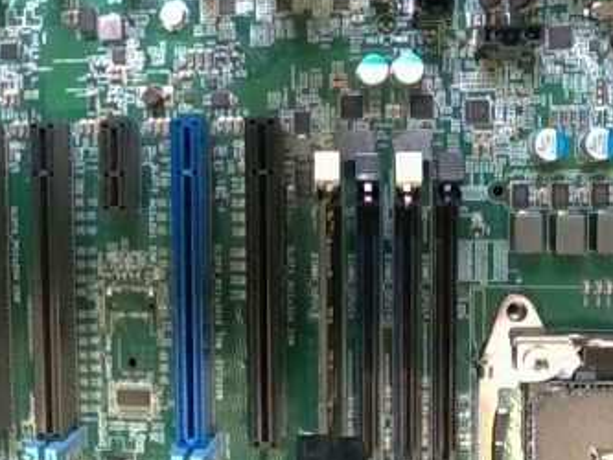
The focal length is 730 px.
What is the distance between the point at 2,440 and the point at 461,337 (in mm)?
138

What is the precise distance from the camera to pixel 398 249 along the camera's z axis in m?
0.198

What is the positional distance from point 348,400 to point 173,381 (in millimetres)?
50

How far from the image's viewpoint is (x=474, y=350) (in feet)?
0.664

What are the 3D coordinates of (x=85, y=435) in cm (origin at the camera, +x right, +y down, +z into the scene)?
(-6.5, 6.0, 21.4)

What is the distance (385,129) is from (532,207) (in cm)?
4.5

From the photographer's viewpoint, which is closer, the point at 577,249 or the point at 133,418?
the point at 577,249

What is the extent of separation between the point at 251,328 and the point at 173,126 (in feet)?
0.195

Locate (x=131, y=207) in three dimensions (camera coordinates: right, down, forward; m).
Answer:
(-0.049, -0.006, 0.201)

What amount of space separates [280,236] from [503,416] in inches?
3.07

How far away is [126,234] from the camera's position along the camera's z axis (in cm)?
20.8

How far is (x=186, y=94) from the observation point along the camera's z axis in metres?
0.202

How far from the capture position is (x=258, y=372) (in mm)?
202

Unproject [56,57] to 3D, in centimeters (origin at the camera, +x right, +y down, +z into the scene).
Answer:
(-7.3, -5.0, 20.5)

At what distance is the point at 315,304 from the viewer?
20.5 centimetres

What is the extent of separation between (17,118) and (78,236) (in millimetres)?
39

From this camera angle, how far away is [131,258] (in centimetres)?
20.9

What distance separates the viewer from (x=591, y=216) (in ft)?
0.638

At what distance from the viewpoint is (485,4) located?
19.1 centimetres

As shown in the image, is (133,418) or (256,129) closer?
(256,129)
